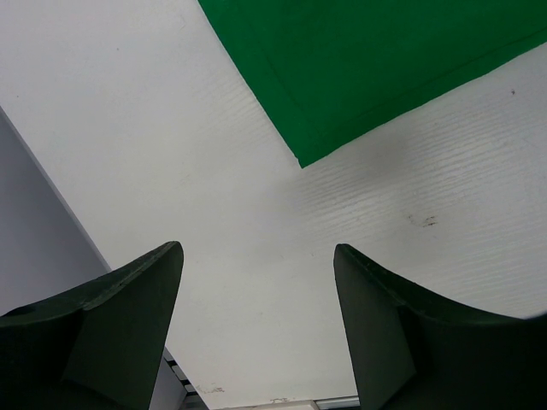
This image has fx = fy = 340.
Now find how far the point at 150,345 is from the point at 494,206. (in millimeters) 200
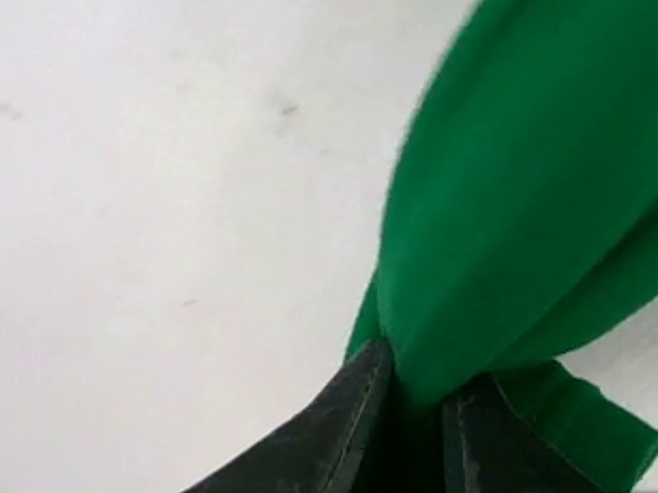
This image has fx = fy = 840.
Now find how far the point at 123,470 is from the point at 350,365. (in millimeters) 301
